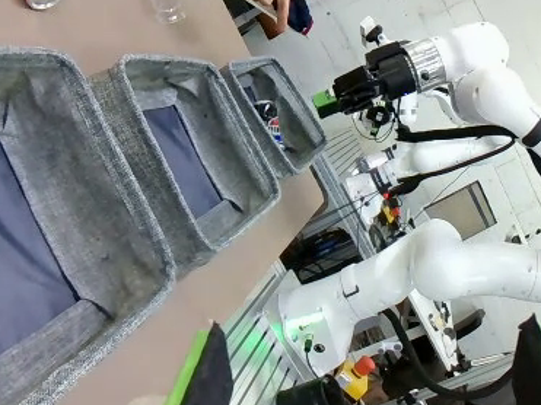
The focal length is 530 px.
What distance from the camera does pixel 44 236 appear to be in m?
0.424

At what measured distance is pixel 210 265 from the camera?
0.657 meters

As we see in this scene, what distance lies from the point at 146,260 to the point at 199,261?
97mm

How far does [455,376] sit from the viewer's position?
7.090 ft

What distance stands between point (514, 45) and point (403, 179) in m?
1.807

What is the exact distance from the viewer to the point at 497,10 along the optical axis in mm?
3206

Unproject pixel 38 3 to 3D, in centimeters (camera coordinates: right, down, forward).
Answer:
(-26.8, -22.1, 53.2)

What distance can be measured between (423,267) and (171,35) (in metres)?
0.606

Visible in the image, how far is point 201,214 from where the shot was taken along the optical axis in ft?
2.249

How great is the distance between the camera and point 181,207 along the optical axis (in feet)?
1.642

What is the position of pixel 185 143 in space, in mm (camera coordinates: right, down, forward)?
(-119, -81, 728)

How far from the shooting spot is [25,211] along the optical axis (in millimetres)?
415

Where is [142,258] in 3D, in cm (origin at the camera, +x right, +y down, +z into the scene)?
(-11.0, 4.8, 44.3)

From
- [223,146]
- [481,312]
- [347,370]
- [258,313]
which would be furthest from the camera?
[481,312]

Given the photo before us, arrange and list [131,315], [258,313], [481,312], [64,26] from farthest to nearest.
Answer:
[481,312] → [258,313] → [64,26] → [131,315]

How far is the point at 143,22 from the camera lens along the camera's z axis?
783 millimetres

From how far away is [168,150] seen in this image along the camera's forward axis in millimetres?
680

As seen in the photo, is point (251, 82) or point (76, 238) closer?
point (76, 238)

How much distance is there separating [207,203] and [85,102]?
310 mm

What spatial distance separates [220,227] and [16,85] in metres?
0.350

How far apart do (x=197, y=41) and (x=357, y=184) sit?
1323 millimetres

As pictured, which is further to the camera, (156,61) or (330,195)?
(330,195)

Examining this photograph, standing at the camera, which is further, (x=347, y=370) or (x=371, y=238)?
(x=371, y=238)
